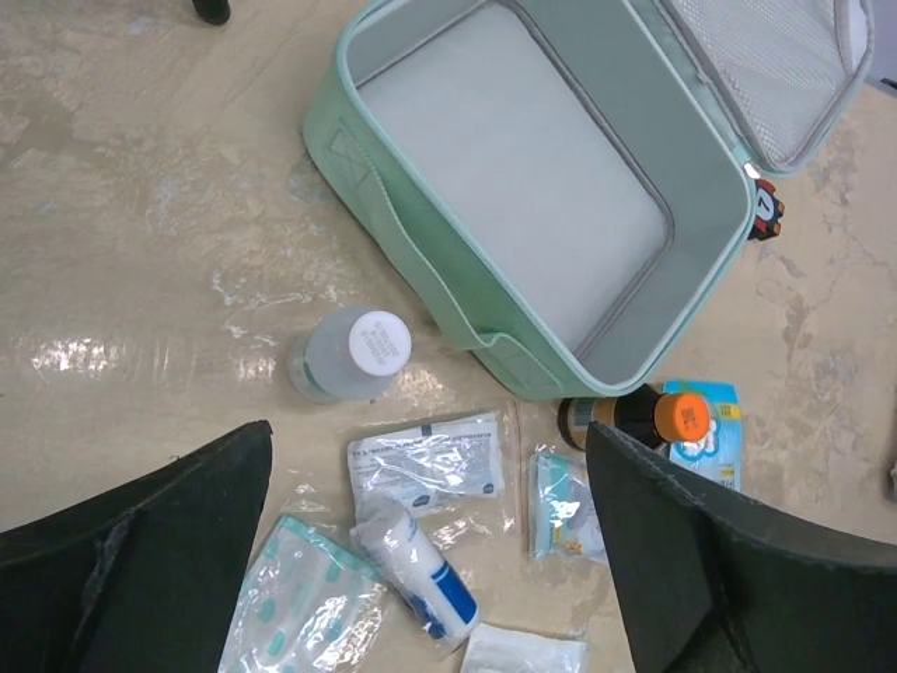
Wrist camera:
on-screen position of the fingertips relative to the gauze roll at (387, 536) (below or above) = above
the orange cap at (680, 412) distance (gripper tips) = 20.9 cm
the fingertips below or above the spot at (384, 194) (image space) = below
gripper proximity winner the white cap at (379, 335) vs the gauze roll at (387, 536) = the white cap
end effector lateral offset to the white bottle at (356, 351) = 3.3 cm left
